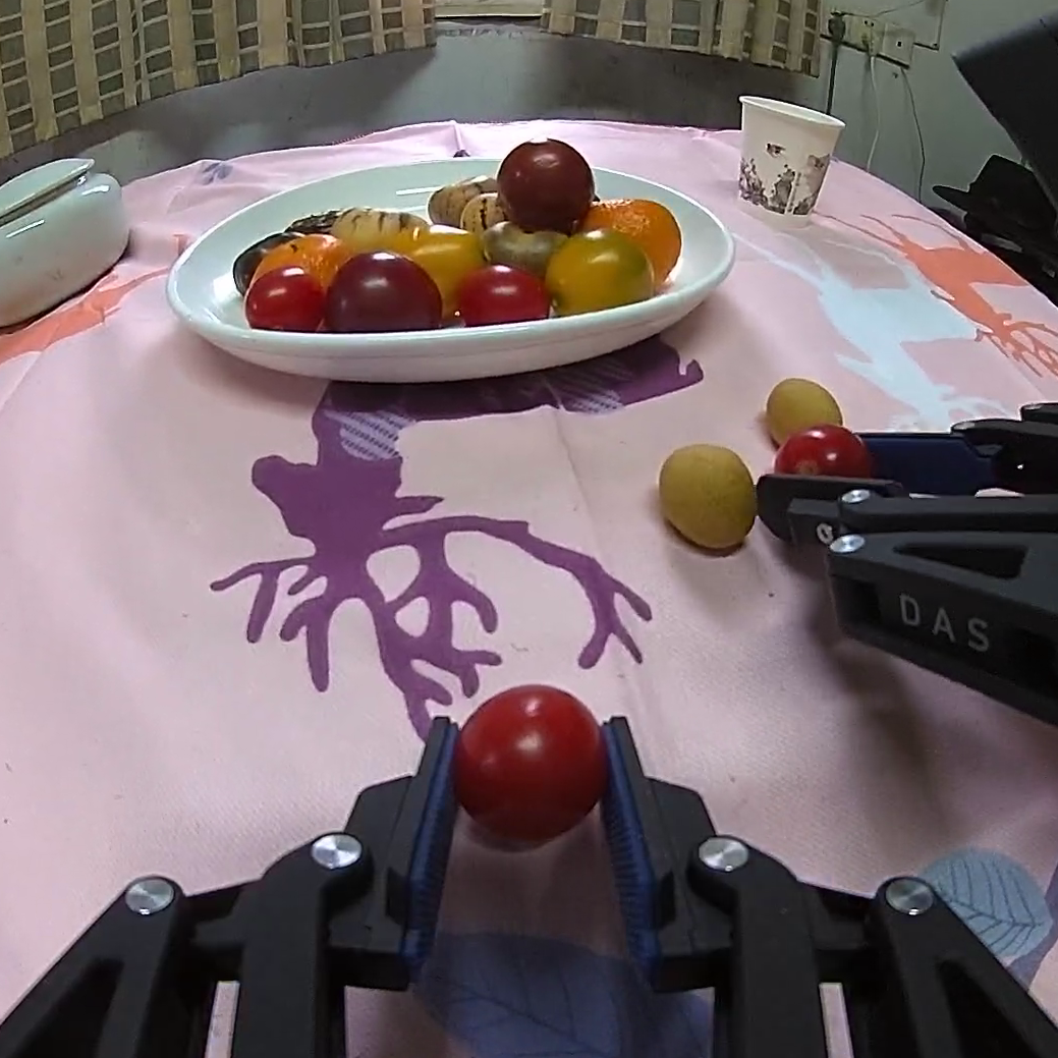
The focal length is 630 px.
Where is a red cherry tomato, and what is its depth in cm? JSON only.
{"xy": [529, 764], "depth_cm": 10.0}
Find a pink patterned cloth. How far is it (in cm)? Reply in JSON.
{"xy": [99, 603], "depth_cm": 14.9}
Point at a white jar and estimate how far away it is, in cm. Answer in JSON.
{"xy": [48, 230], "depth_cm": 25.5}
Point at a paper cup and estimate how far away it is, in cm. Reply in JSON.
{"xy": [789, 143], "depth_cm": 29.9}
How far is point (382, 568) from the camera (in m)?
0.16
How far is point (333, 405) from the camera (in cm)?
20.2
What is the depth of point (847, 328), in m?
0.26
